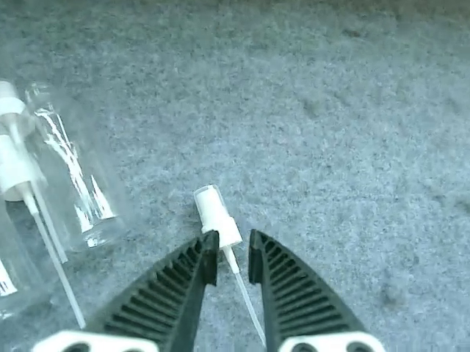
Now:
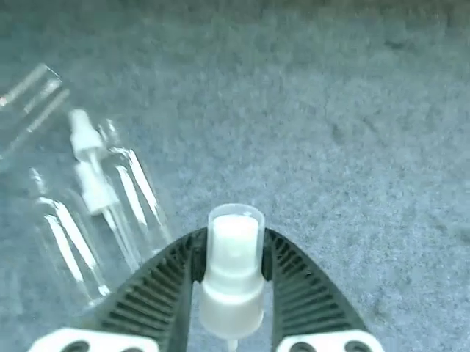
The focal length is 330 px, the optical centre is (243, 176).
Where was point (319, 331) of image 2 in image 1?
on the gripper
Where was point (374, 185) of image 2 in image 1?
[357, 157]
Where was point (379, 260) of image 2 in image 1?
[378, 237]
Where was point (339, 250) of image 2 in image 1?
[330, 228]
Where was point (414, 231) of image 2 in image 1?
[410, 203]
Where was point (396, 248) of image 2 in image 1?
[395, 223]
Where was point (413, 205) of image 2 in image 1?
[403, 176]
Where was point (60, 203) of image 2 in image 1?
out of view
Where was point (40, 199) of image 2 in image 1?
out of view
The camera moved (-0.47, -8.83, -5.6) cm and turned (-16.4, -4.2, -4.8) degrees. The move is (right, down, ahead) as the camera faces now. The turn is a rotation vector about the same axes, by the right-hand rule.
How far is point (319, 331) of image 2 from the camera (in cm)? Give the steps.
Match in image 1: it moves with the camera, so can't triangulate
Depth ≈ 8.0 cm
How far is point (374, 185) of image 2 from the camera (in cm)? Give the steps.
Match in image 1: (357, 157)
Lens distortion: small
With the camera's turn undone = (357, 157) rotated by (16.4, 4.2, 4.8) degrees = (398, 68)
Parallax in y = 68 − 185 = -117 px
Pixels from centre = 68 − 176 = -108 px
Depth = (focal length × move down − pixels from centre × move ahead) ÷ parallax = (330 × (-8.83) − (-108) × (-5.6)) ÷ (-117) = (-2913.9 − 604.8) ÷ (-117) = -3518.7 ÷ (-117) = 30.1 cm
